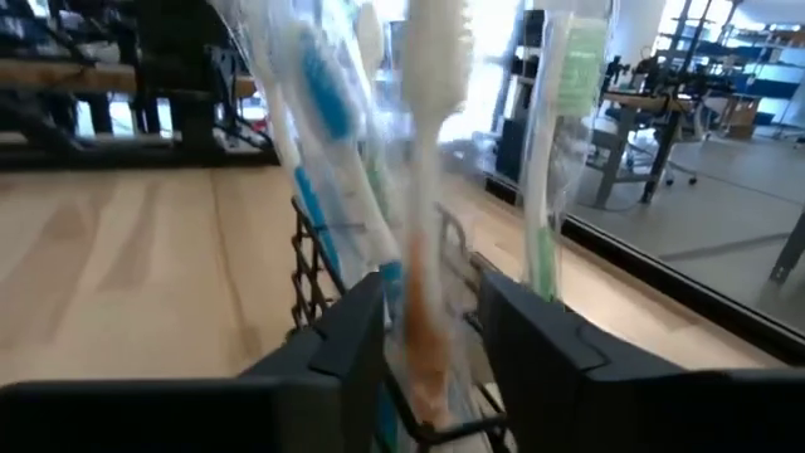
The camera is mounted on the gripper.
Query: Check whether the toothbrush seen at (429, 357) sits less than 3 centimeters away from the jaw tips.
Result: yes
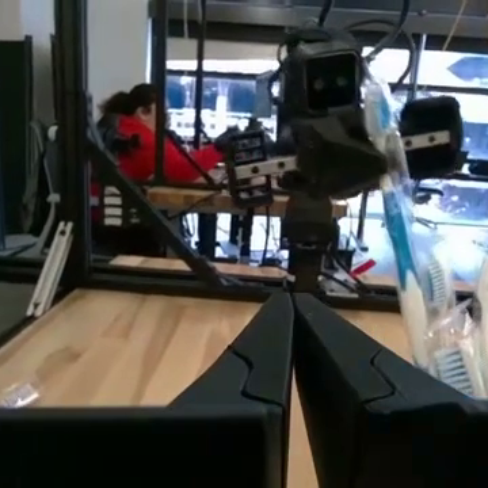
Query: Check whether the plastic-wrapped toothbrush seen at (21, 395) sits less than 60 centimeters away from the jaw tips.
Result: yes
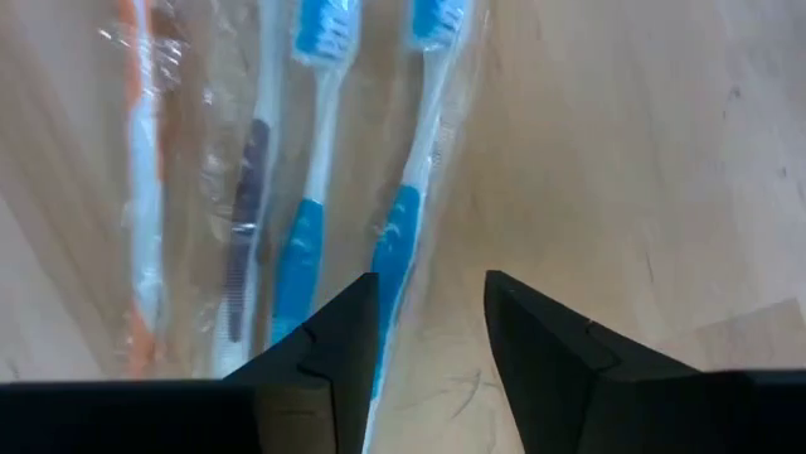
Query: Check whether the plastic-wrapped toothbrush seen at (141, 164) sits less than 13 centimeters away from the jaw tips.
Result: yes
